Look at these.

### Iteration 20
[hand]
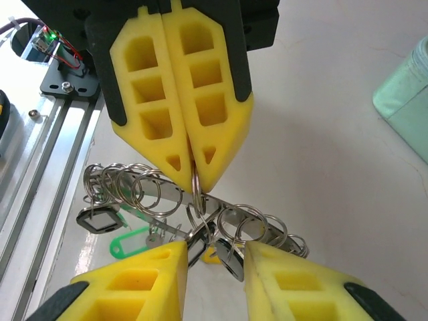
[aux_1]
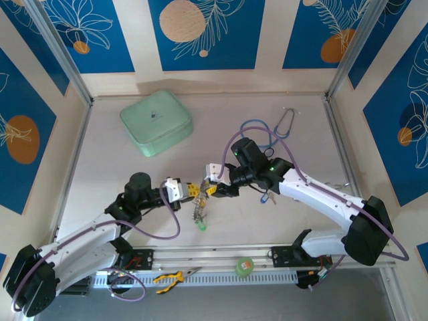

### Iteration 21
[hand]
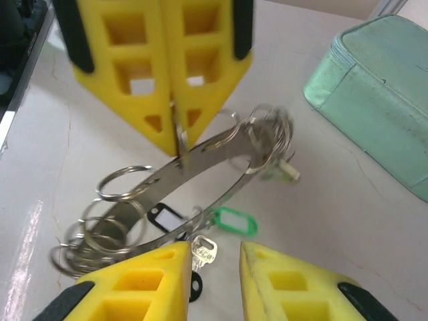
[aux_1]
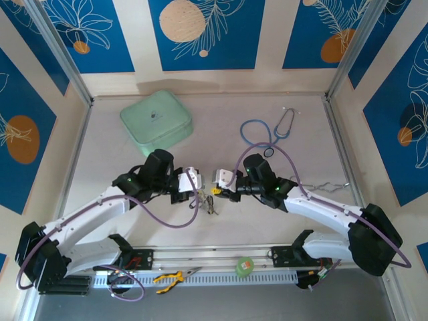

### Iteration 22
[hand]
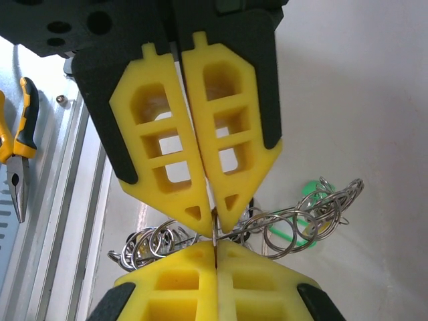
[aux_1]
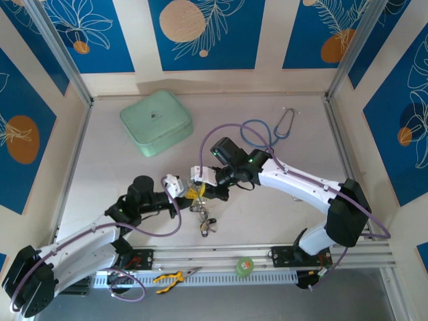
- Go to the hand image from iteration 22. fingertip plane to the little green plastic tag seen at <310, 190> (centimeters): 14.0
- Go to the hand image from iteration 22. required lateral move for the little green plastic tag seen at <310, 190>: right
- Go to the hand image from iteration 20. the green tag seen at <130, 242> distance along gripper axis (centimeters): 12.5
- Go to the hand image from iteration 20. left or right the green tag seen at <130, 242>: left
